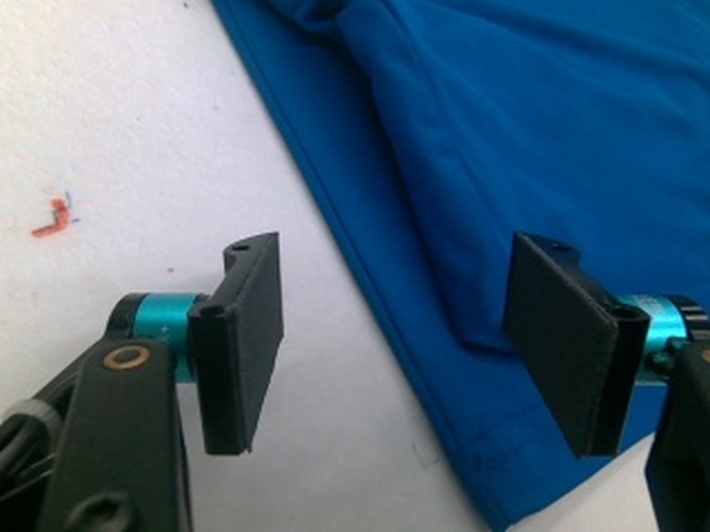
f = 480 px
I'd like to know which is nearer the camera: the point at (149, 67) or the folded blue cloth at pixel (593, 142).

The point at (149, 67).

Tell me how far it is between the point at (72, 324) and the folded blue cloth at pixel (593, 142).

Around 16.9 cm.

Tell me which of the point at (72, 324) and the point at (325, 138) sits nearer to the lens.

The point at (72, 324).

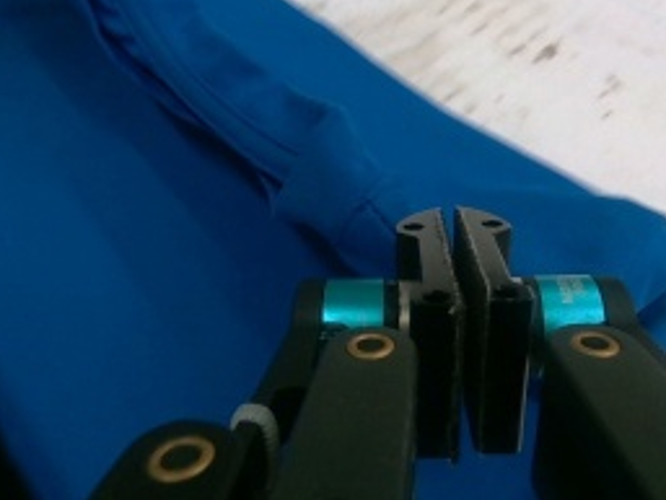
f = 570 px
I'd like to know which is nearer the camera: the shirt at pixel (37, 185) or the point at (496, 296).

The point at (496, 296).

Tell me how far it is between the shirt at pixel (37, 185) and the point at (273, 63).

Around 10.2 cm.

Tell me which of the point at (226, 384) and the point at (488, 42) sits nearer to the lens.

The point at (226, 384).

